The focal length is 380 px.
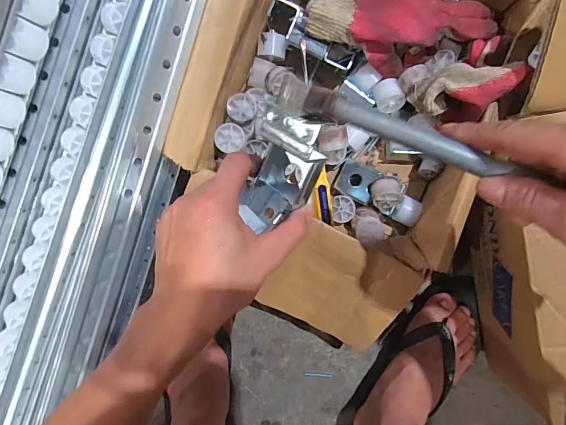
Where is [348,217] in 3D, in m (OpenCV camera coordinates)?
(0.084, 0.006, 0.476)

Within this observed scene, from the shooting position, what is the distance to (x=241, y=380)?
0.537 m

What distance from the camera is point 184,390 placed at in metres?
0.470

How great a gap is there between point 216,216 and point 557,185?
20.4 centimetres

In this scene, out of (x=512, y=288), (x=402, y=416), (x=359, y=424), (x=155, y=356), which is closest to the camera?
(x=155, y=356)

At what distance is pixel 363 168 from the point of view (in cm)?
46.4

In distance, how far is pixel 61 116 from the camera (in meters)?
0.426

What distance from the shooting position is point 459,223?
14.93 inches

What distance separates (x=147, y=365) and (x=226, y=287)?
6.6 cm

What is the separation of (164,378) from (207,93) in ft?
0.815

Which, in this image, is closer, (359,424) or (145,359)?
(145,359)

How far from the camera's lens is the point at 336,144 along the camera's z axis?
435 mm

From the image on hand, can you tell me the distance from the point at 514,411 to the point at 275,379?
0.346 metres

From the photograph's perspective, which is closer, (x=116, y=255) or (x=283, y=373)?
(x=116, y=255)

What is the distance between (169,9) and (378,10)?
219 mm

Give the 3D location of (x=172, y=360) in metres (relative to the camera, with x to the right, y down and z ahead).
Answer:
(-0.068, 0.092, 0.245)

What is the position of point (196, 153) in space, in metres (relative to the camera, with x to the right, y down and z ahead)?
(-0.083, -0.058, 0.371)

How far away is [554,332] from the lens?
34.8 centimetres

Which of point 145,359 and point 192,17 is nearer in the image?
point 145,359

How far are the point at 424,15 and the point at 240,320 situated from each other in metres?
0.437

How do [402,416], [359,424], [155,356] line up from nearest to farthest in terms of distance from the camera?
[155,356] < [402,416] < [359,424]

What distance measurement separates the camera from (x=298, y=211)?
29.1cm

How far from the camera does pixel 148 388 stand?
0.241 m
